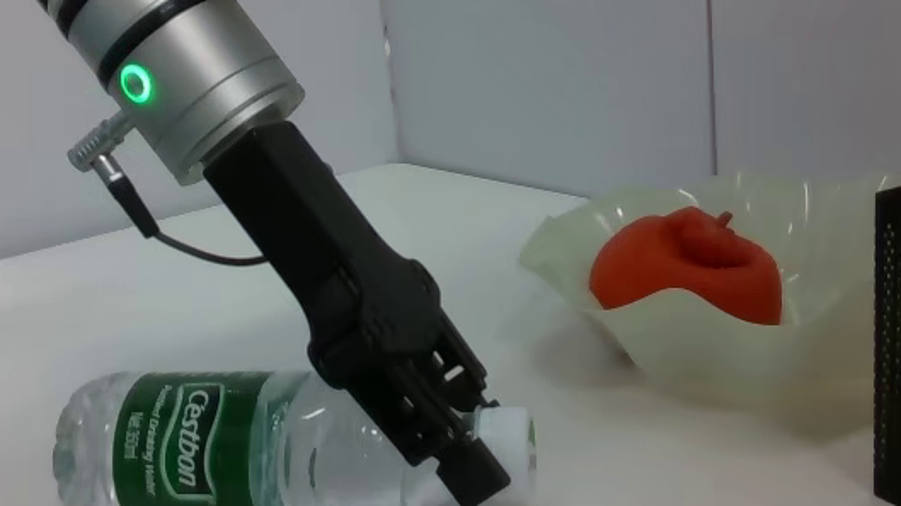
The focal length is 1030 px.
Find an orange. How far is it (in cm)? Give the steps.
Location: (688, 268)
Endpoints: (599, 253), (778, 271)
Apparent span = sqrt((778 - 599)^2 + (271 - 253)^2) = 180 px
Actual span: about 8.1 cm
Distance = focal length * actual span / apparent span = 1030 * 8.1 / 180 = 46.4 cm
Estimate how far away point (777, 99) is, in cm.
63.0
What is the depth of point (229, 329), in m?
0.618
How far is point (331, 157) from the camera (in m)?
1.004
